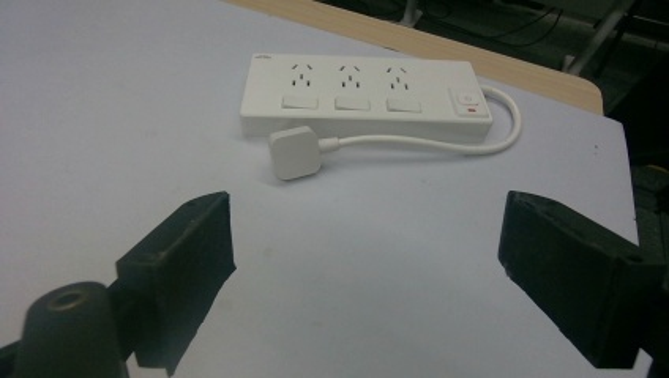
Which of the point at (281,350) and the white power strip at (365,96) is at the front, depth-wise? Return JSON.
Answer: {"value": "point at (281,350)"}
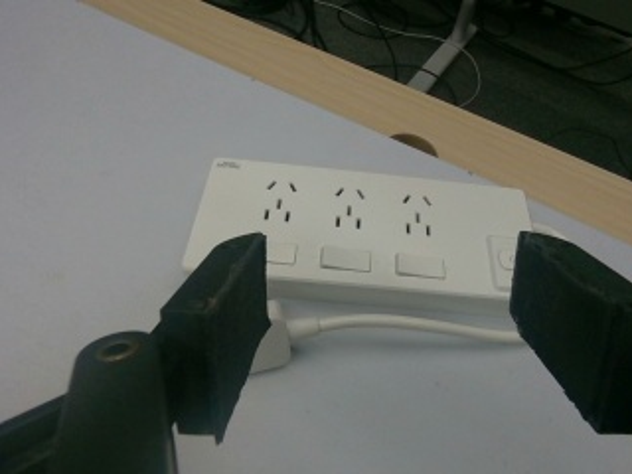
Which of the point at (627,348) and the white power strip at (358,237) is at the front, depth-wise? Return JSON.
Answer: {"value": "point at (627,348)"}
